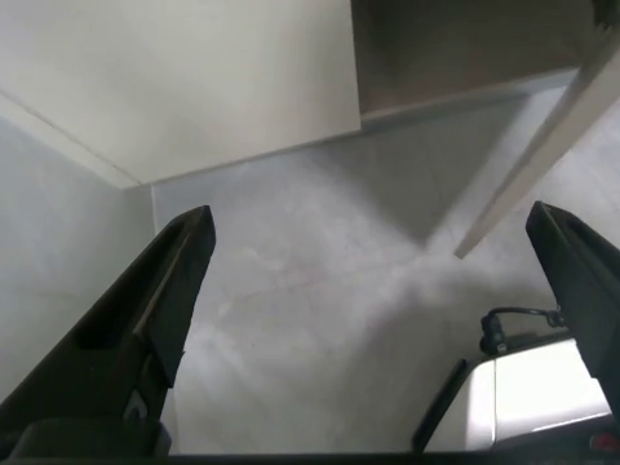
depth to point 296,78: 57.0 centimetres
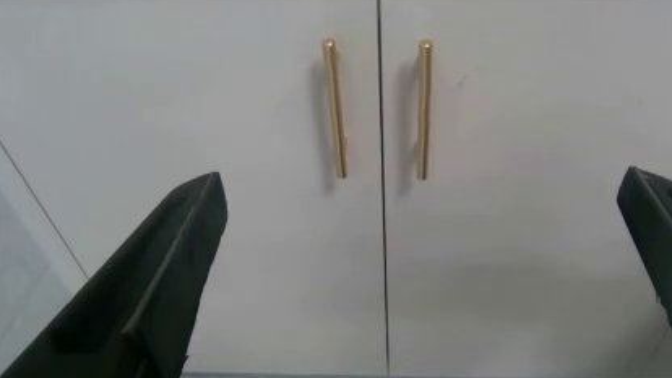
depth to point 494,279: 66.7 centimetres
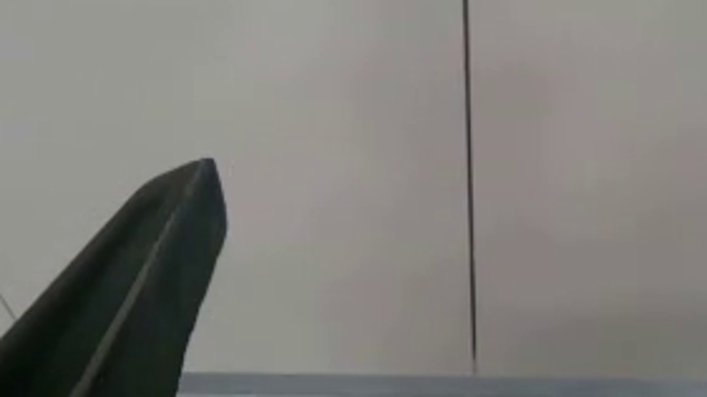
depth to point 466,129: 55.2 centimetres
